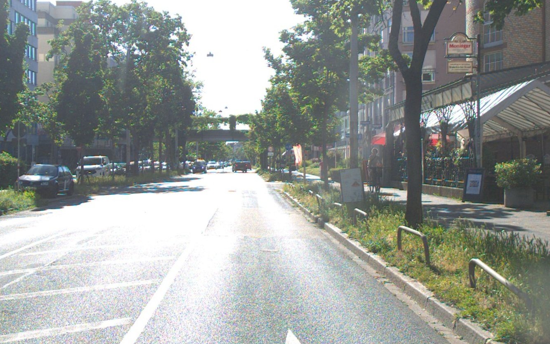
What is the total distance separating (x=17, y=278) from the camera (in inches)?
332

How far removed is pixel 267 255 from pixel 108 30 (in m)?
43.6

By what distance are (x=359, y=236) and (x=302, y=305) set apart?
19.5 ft

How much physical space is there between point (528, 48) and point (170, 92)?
142ft

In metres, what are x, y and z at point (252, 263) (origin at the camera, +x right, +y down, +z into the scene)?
(-0.35, 1.36, 10.41)

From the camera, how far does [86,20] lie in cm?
5386

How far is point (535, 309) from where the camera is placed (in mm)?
5798

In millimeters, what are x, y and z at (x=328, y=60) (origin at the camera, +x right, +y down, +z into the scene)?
(1911, -3777, 23725)

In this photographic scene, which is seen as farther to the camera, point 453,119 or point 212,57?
point 212,57

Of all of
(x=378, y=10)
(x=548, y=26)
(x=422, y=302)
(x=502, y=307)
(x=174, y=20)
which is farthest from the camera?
(x=174, y=20)

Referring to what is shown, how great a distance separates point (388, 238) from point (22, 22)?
720 inches

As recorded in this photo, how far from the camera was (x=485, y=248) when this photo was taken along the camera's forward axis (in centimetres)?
922

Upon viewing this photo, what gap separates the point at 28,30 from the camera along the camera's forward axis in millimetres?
24636

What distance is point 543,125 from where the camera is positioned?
24.3m

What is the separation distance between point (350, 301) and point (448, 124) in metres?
17.4

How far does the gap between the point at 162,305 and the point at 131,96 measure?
138 feet

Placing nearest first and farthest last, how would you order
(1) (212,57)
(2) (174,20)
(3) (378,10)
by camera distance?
(3) (378,10) < (1) (212,57) < (2) (174,20)

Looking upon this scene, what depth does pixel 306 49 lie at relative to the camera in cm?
2425

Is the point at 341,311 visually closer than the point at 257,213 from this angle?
Yes

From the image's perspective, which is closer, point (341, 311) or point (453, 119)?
point (341, 311)

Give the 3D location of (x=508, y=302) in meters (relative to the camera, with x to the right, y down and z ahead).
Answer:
(2.10, 1.12, 6.07)

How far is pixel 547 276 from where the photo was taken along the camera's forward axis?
24.0ft

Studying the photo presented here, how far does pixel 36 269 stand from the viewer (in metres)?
9.41
